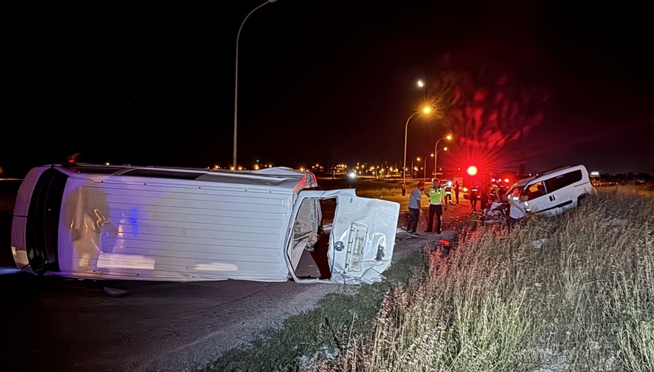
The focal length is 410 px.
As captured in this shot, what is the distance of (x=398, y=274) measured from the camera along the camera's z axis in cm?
739

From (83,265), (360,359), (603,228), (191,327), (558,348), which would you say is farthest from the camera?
(603,228)

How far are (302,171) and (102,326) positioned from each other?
4.28 metres

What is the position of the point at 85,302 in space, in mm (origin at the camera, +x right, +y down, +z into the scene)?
(-3323, 1607, 5637)

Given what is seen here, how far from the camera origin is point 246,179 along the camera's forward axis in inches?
263

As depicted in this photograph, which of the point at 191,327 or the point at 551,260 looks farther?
the point at 551,260

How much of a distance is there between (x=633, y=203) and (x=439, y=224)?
582 cm

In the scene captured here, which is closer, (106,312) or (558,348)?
(558,348)

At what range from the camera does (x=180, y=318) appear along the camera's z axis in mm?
5184

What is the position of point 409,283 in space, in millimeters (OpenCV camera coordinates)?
(1240, 1465, 6145)

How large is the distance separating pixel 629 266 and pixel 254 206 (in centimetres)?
545

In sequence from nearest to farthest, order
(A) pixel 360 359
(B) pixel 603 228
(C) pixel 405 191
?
(A) pixel 360 359, (B) pixel 603 228, (C) pixel 405 191

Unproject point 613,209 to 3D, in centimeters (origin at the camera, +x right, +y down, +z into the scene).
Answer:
(805, 66, 1148)

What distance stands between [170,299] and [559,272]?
18.4 feet

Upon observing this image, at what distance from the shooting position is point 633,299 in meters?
4.77

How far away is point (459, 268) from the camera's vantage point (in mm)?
6395

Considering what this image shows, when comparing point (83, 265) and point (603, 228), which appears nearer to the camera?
point (83, 265)

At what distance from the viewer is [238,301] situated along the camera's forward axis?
5848 millimetres

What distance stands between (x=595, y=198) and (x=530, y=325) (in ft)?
35.6

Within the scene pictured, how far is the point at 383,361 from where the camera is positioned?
325 centimetres

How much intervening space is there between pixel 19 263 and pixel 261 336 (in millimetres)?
4140

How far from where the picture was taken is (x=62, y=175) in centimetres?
621

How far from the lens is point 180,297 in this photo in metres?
5.95
